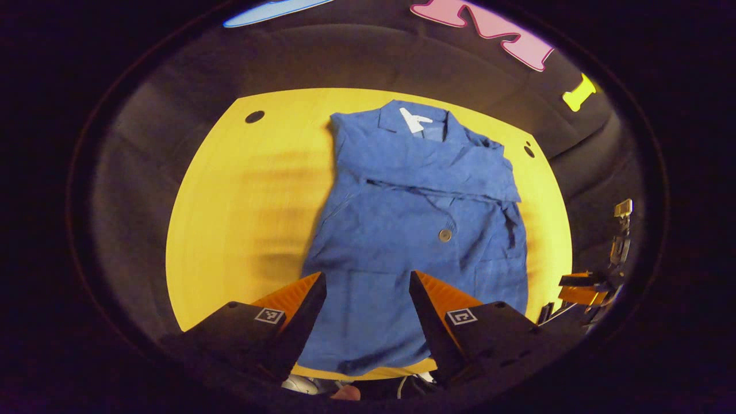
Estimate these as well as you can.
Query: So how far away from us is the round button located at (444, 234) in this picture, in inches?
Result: 11.5 inches
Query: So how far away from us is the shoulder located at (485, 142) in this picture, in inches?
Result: 14.0 inches
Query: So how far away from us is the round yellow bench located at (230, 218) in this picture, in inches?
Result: 10.7 inches
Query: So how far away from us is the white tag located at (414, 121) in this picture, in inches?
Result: 14.2 inches
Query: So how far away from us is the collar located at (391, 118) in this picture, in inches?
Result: 13.9 inches
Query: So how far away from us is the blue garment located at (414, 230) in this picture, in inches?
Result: 11.3 inches
